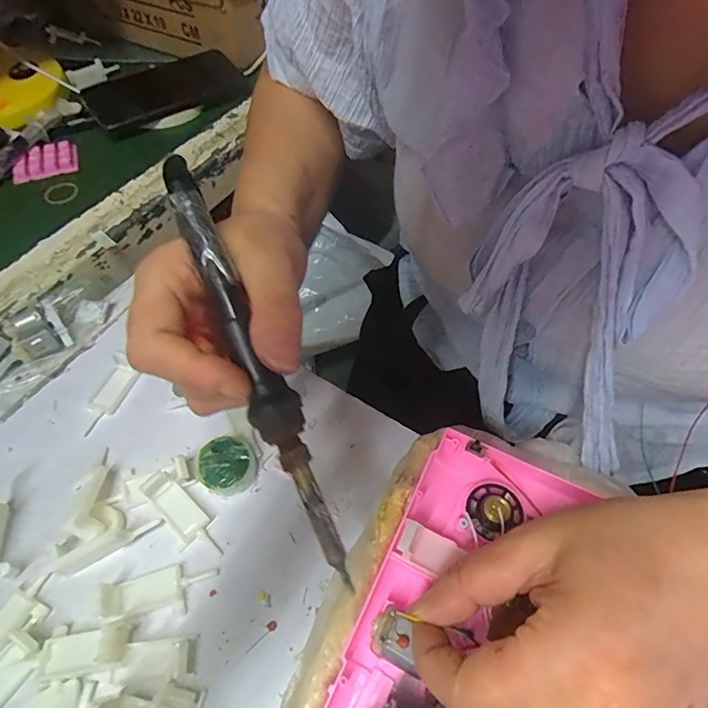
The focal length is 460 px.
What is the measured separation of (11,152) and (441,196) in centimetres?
45.7

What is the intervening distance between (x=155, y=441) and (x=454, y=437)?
0.190m

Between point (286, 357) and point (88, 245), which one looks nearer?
point (286, 357)

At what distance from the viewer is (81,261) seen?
1.210 ft

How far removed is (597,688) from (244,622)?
17.4 cm

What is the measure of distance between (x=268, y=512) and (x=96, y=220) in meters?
0.299

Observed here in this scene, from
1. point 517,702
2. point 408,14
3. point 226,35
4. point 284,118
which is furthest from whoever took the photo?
point 226,35

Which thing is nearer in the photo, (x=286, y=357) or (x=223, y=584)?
(x=286, y=357)

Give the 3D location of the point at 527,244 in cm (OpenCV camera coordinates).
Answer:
(7.8, -4.9, 20.4)

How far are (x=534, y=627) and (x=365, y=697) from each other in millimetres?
95

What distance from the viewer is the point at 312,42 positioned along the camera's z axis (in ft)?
0.986

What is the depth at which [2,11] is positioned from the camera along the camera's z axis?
62.0 centimetres

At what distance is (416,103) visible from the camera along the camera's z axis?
239 mm

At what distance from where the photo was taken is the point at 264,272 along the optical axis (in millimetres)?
197

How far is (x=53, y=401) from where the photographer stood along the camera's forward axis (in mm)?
311

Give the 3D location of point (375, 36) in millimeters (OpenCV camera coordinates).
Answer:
(11, -158, 227)

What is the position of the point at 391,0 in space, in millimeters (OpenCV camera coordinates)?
(18, -169, 217)

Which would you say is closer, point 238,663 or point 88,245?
point 238,663

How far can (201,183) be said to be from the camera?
447mm

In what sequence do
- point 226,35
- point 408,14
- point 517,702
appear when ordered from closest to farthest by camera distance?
point 517,702, point 408,14, point 226,35

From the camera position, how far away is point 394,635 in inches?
7.57

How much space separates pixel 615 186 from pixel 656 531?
0.130 meters

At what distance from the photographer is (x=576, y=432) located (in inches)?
10.21
